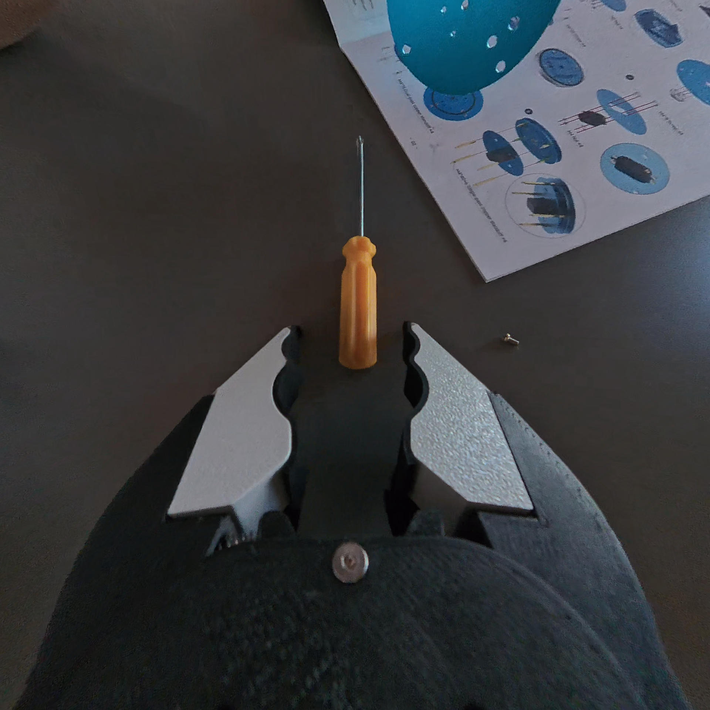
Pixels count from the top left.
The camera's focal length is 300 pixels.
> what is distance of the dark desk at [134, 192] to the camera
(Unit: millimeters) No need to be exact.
Seen from the camera, the dark desk at [134, 192] lies at a depth of 183 mm.
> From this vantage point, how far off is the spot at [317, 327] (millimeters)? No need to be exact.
The spot at [317, 327] is at a depth of 157 mm.
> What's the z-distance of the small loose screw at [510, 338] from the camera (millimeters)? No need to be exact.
From where the picture was taken, the small loose screw at [510, 338] is about 152 mm away.
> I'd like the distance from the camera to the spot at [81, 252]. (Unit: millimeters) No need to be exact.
The camera's distance to the spot at [81, 252] comes out to 170 mm.
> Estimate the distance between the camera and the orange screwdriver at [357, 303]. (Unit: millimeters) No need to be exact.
The distance between the lens and the orange screwdriver at [357, 303] is 141 mm.
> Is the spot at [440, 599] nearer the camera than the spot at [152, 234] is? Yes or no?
Yes.
